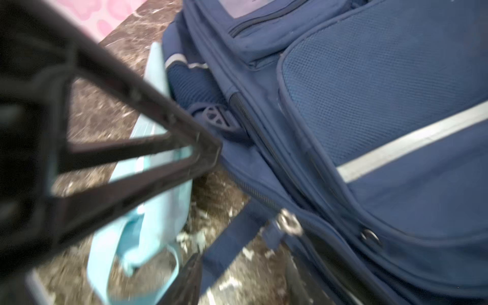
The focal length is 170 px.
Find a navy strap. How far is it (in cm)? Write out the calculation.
Location: (241, 231)
Opposite edges: (219, 235), (238, 253)
Size in the image = √((238 - 219)² + (253 - 235)²) = 26 px
Real size ≈ 2.3 cm
Depth = focal length × real size / size in the image = 170 × 2.3 / 26 = 15.0 cm
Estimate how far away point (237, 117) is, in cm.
15.0
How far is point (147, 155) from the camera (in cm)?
10.3
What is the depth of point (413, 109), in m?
0.114
